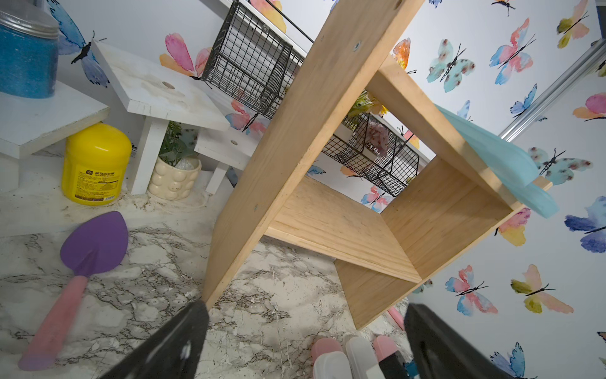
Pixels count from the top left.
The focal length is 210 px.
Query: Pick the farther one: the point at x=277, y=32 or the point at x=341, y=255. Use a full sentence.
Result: Of the point at x=277, y=32 and the point at x=341, y=255, the more distant from the viewpoint is the point at x=277, y=32.
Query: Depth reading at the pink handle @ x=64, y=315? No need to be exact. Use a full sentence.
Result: The camera sees the pink handle @ x=64, y=315 at a depth of 247 mm.
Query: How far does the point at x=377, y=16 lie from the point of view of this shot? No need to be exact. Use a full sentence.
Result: In this image, the depth of the point at x=377, y=16 is roughly 195 mm.
